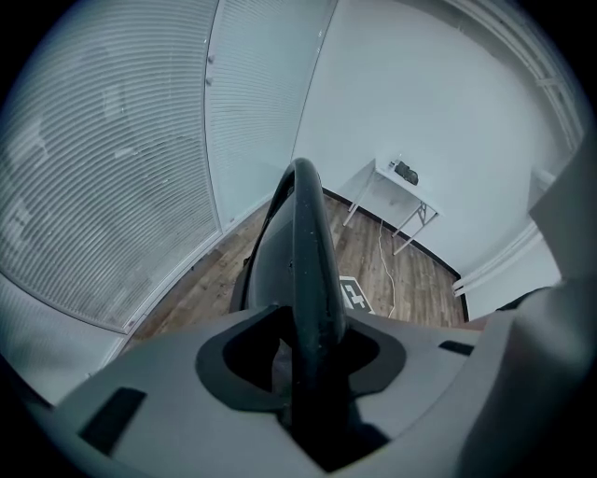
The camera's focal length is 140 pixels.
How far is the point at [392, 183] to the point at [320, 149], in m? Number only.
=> 0.98
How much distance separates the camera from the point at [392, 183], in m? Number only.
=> 1.47
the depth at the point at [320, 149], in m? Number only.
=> 1.58
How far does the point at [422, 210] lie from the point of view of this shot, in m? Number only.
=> 1.33
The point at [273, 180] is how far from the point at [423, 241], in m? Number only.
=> 2.29
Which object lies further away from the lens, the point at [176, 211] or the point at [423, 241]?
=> point at [423, 241]
